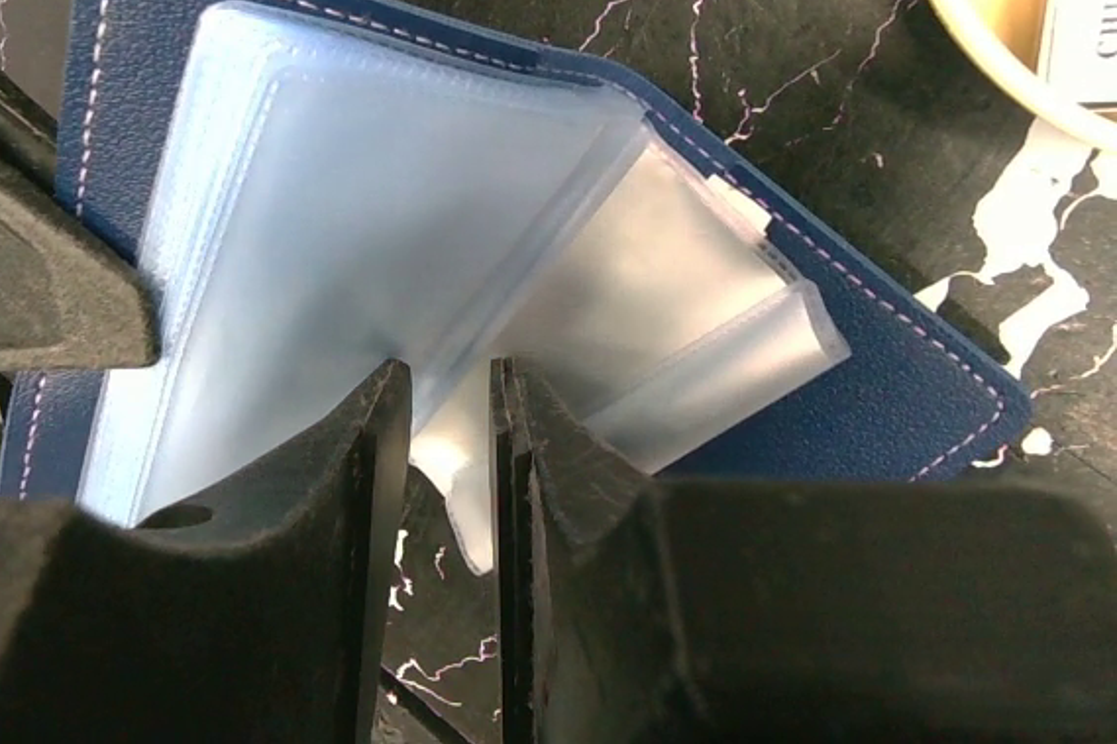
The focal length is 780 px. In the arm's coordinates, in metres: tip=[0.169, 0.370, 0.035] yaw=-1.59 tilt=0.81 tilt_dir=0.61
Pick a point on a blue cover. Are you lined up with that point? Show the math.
Blue cover: at (917, 405)
Where the gripper would land if lowered vertically: (448, 371)
Error right in the picture ≈ 0.079 m
Error up in the picture ≈ 0.006 m (measured parallel to the ground, though from here the point appears below the landing spot)
Picture right, in the arm's axes = (cos(yaw), sin(yaw)) = (cos(-1.59), sin(-1.59)) = (-0.019, -1.000)
Picture up, in the arm's axes = (-sin(yaw), cos(yaw)) = (1.000, -0.019)
Move = error right · picture right + error up · picture up = 0.079 · (-0.019, -1.000) + 0.006 · (1.000, -0.019) = (0.004, -0.079) m
New position = tip + move = (0.169, 0.370) + (0.004, -0.079) = (0.173, 0.291) m
Length of the move = √(0.004² + (-0.079)²) = 0.079 m
Lined up (within 0.02 m)? 0.079 ≥ 0.02, so no
